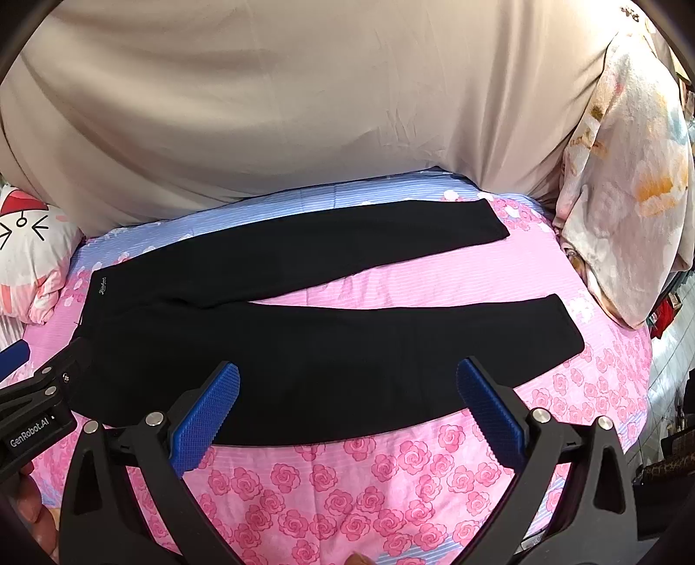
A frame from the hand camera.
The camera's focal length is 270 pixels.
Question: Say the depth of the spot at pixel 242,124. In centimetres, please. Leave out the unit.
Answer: 38.0

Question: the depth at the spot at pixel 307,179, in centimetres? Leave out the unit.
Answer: 51.8

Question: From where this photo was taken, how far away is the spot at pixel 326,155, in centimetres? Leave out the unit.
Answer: 46.9

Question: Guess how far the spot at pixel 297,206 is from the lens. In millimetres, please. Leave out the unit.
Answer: 528

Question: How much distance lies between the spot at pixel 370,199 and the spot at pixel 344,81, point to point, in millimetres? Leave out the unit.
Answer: 248

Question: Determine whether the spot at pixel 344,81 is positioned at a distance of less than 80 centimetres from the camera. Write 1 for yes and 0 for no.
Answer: 1

